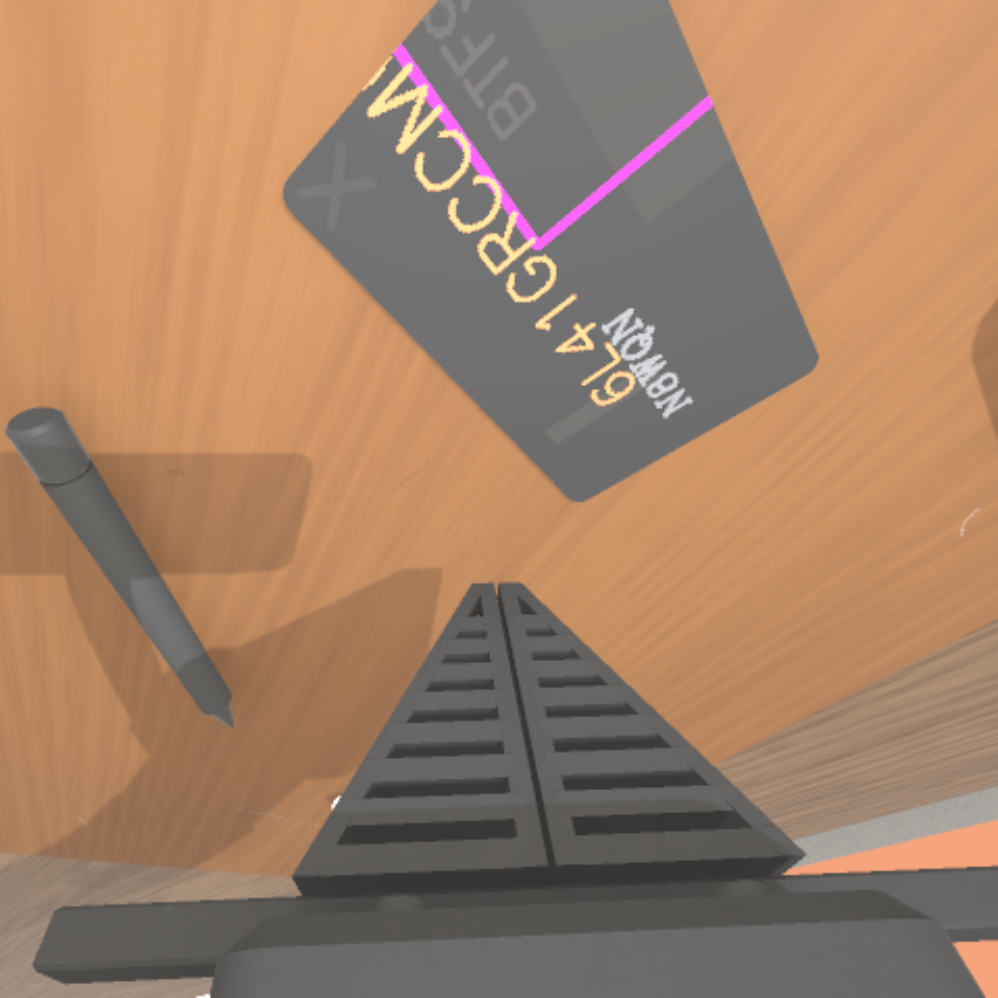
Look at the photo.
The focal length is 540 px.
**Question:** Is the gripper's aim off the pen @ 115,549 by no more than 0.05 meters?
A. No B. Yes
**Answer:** A.

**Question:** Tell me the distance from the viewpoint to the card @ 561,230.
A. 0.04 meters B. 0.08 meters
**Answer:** B.

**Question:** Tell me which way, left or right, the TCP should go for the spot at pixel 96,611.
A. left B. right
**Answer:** A.

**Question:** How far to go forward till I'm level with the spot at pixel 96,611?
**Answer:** 0.03 meters

